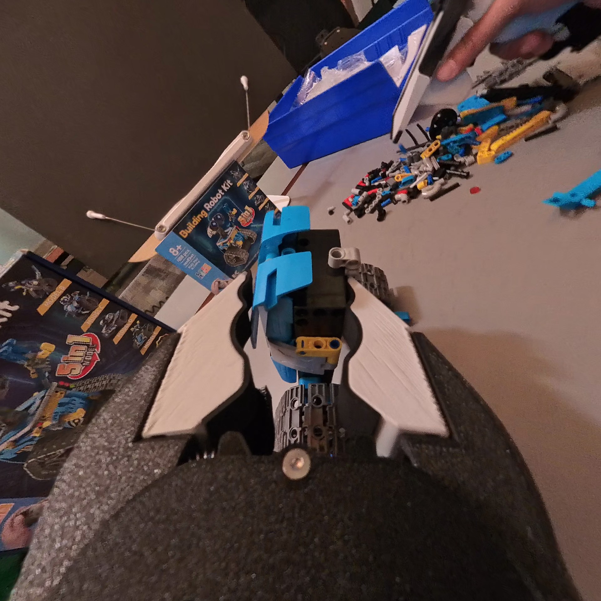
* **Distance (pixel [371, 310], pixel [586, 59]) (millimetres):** 418
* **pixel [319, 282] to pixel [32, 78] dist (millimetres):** 476
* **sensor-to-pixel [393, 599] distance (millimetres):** 37
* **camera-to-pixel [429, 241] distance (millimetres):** 261
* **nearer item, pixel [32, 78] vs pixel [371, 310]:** pixel [371, 310]
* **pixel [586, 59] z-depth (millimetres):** 271
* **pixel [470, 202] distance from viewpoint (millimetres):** 258
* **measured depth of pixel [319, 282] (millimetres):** 116
